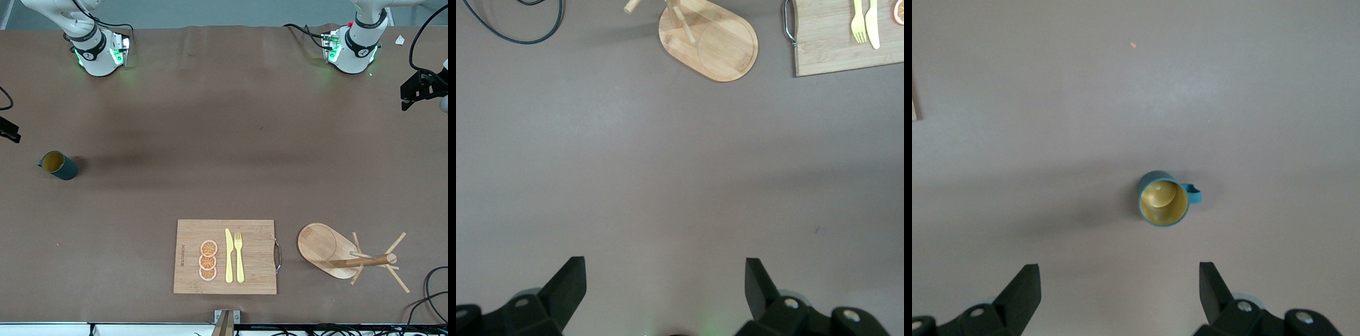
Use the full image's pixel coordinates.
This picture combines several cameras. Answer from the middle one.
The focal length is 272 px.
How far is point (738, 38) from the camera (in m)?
0.570
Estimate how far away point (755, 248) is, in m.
0.660
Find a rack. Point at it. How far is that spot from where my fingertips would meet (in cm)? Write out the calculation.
Where the fingertips would meet: pixel (665, 273), depth ≈ 16.4 cm
Rack: pixel (719, 43), depth ≈ 57.3 cm
Forward = object depth − fingertip depth = 57.3 − 16.4 = 40.9 cm
Right of the fingertips ≈ 8.8 cm
Down from the fingertips ≈ -33.2 cm
Straight-line distance = √(forward² + right² + down²) = √(40.9² + 8.8² + (-33.2)²) = 53.4 cm
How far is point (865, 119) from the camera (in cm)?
59.9
